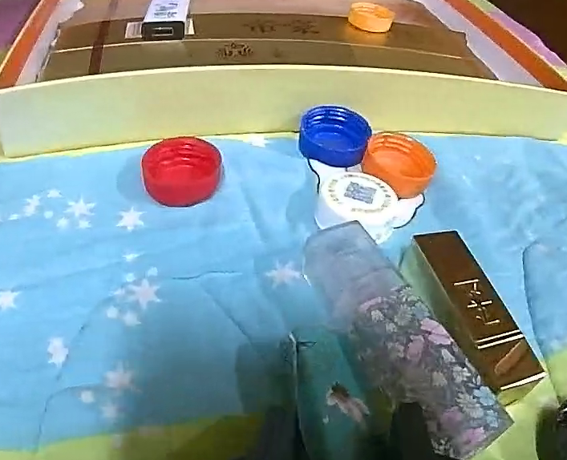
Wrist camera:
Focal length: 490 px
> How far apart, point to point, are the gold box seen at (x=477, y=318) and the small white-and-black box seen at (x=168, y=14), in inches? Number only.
9.4
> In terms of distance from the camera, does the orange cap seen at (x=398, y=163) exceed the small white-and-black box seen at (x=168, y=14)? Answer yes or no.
no
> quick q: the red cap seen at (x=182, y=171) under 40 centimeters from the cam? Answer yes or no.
yes
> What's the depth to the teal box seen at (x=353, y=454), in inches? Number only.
4.1
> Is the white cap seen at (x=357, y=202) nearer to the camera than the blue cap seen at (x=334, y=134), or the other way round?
white cap
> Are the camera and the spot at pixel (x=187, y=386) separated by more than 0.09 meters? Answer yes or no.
yes
